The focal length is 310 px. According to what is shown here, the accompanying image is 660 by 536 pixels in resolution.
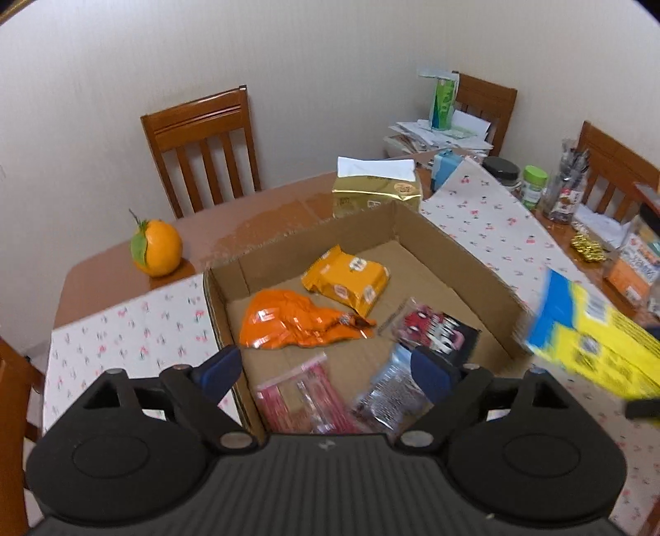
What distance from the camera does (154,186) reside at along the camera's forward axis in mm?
1008

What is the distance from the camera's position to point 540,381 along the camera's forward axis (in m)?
0.08

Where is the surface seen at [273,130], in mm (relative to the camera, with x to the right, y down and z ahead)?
(-206, -575, 1094)

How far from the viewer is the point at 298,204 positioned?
51.8cm

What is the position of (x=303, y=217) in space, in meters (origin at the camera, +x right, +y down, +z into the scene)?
(-0.036, -0.097, 0.491)

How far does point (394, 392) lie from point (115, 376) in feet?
0.67

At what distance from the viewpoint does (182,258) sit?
1.416 feet

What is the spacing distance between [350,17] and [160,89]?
77.0 centimetres

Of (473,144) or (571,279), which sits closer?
(571,279)

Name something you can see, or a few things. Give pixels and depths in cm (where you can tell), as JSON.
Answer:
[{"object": "cardboard box", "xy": [474, 264], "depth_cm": 28.4}, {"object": "gold tissue pack", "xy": [375, 193], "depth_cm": 42.0}, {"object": "red snack packet", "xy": [304, 395], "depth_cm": 22.9}, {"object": "dark clear packet", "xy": [392, 391]}, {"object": "orange-yellow pack", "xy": [346, 280], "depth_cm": 32.1}, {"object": "orange bag", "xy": [288, 326], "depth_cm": 29.5}]

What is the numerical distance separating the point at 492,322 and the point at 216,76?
1.10 metres

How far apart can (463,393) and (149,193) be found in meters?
1.23

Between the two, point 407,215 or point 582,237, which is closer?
point 407,215

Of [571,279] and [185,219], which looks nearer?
[571,279]

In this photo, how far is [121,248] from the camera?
464 mm

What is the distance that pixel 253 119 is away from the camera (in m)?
1.03

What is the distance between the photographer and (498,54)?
89.4 centimetres

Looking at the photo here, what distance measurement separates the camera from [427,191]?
52.9cm
